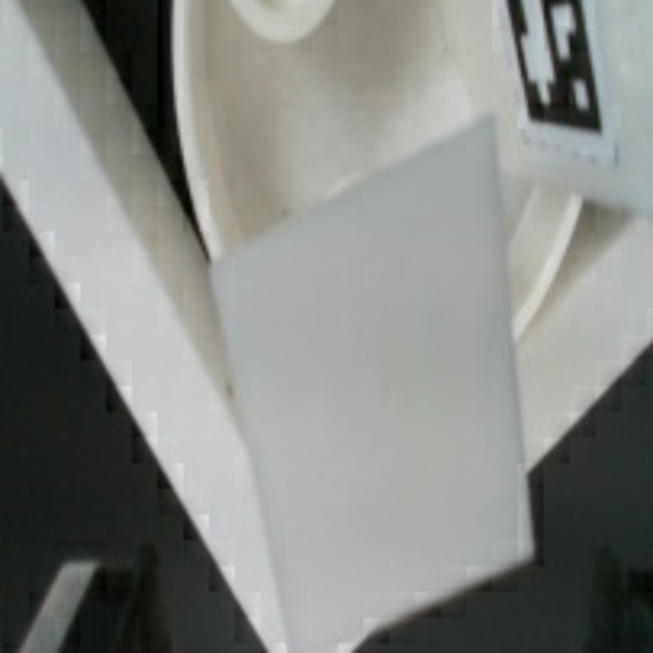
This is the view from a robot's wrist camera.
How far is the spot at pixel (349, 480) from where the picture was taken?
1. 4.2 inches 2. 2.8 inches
2
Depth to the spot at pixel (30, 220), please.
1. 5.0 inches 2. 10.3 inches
1
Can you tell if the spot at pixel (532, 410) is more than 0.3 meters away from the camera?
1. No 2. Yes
1
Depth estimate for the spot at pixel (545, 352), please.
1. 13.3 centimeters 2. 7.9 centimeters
1
